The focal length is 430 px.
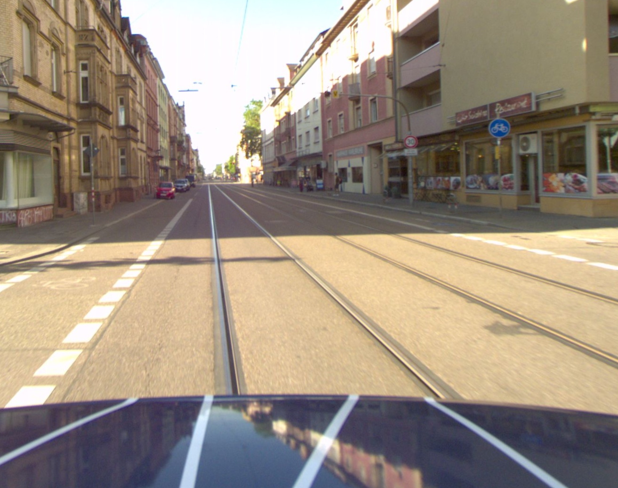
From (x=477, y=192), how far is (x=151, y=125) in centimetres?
3602

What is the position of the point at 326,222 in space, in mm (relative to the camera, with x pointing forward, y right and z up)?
(15245, 469, 761)

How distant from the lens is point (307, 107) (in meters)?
49.0

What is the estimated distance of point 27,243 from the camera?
10.5 meters

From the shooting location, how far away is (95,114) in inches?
742

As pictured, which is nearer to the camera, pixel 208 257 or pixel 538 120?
pixel 208 257

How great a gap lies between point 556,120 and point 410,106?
32.3 feet

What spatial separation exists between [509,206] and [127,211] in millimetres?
16925

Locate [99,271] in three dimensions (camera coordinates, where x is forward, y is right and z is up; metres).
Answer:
(7.59, -3.95, -0.57)

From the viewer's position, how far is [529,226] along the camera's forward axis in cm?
1411

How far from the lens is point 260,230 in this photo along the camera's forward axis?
13520 mm

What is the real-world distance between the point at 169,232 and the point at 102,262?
4.53 meters

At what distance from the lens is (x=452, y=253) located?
32.2 feet

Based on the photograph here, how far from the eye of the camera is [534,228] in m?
13.8

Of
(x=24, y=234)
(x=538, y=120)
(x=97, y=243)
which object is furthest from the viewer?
(x=538, y=120)

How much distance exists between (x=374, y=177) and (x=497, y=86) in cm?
1505

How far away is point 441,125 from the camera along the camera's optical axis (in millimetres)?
20789

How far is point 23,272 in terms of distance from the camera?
24.4ft

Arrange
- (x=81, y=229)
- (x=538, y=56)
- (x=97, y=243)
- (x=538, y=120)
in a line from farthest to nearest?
(x=538, y=120) → (x=538, y=56) → (x=81, y=229) → (x=97, y=243)

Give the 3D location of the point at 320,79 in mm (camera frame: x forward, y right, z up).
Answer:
(41647, 1018, 16162)

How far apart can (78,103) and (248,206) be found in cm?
1037

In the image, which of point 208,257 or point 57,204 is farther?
point 57,204

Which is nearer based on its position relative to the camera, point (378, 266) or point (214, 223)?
point (378, 266)
